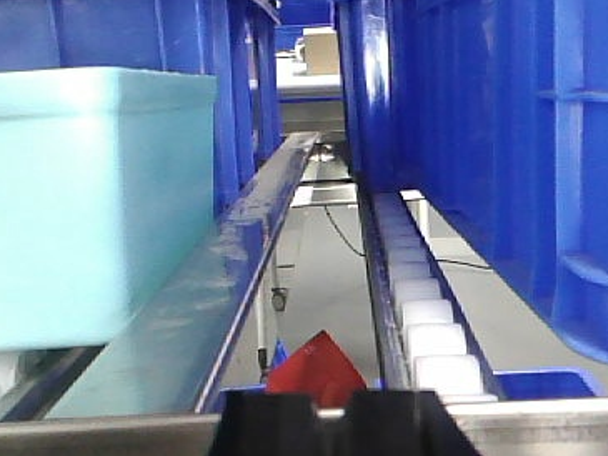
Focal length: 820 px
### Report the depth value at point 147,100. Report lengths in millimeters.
It's roughly 340 mm from the lens.

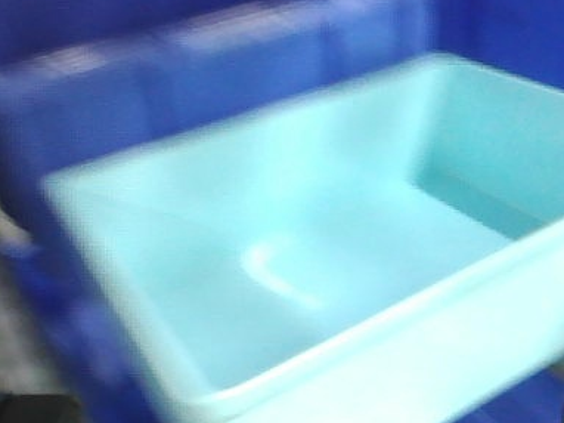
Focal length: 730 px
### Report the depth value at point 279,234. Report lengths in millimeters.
It's roughly 532 mm from the lens.

